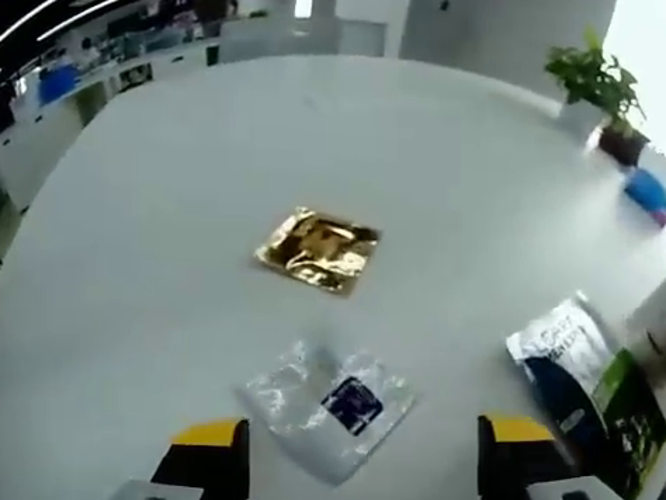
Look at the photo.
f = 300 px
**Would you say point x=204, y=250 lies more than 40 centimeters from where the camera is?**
no

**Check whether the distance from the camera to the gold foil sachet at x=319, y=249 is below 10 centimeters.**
no

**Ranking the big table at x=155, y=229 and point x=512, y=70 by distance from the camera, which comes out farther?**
point x=512, y=70

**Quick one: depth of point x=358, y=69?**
around 64.2 centimeters

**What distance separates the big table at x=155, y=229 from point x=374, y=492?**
around 22.1 centimeters

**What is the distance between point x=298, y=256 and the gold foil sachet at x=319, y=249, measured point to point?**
around 1.4 centimeters

